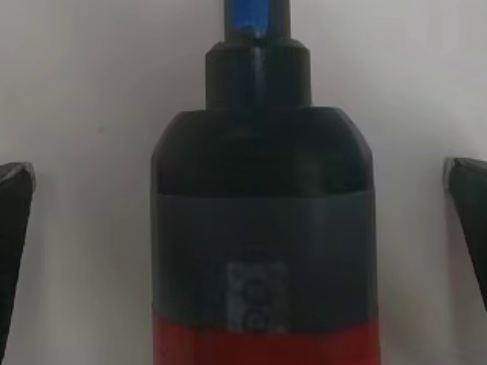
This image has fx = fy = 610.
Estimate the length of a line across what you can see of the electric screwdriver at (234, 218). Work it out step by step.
True size: about 3.2 cm
Edge pixels: (150, 220), (374, 216)
Apparent size = sqrt((374 - 150)^2 + (220 - 216)^2) = 224 px
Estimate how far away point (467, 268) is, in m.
0.102
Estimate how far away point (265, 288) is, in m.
0.079
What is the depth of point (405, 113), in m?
0.104
